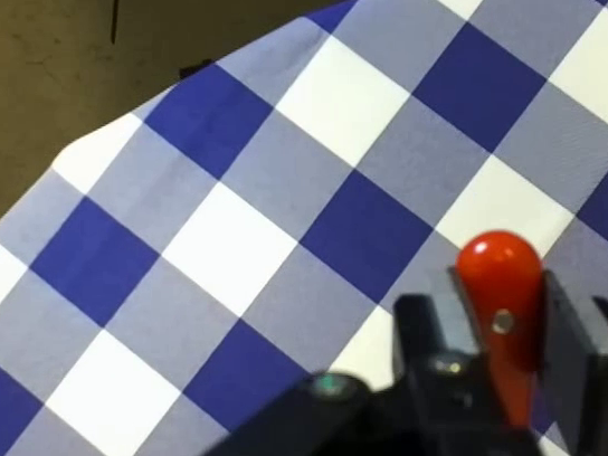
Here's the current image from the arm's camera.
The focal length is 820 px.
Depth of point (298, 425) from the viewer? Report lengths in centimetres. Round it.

In this image, the depth of point (298, 425) is roughly 11 centimetres.

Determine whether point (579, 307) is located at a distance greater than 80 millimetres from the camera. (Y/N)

Y.

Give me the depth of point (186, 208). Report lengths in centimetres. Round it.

Point (186, 208) is at a depth of 36 centimetres.

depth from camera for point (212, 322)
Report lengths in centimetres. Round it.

In camera coordinates, point (212, 322) has a depth of 36 centimetres.

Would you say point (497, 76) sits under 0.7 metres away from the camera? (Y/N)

Y.

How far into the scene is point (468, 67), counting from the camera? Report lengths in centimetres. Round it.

Along the camera's viewing axis, point (468, 67) is 36 centimetres out.

